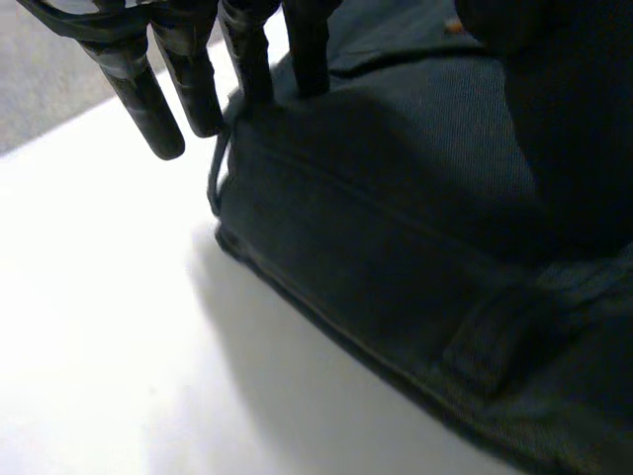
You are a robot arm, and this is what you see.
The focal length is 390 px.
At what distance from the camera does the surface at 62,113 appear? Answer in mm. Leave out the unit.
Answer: 565
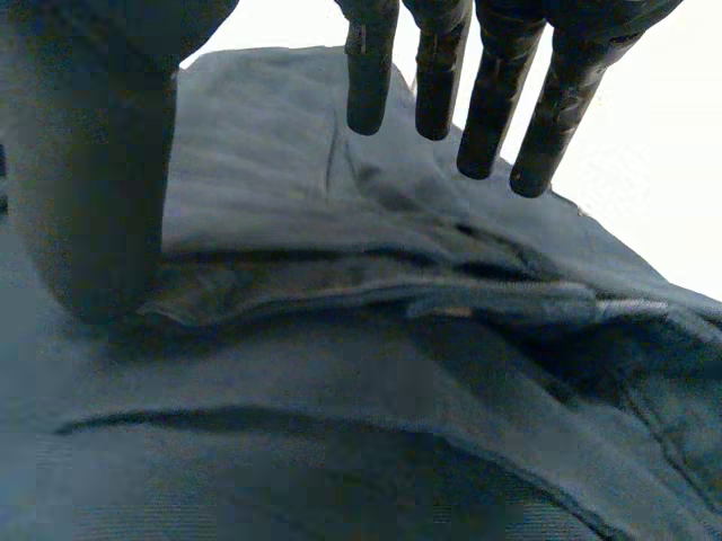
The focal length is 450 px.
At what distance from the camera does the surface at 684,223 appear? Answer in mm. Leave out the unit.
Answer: 544
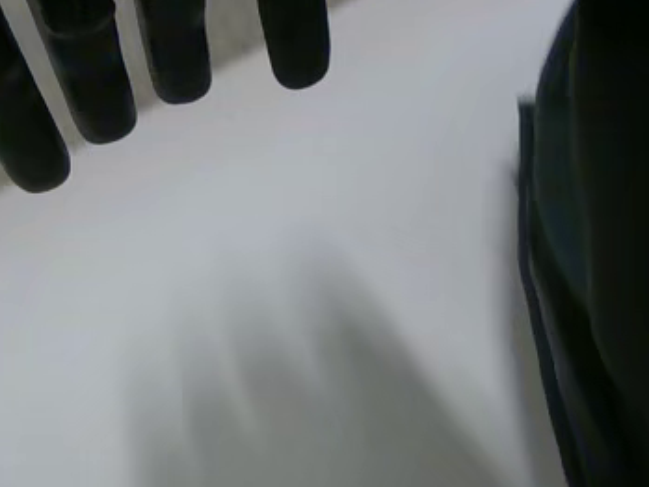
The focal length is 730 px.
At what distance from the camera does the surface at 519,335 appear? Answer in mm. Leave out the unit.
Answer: 274
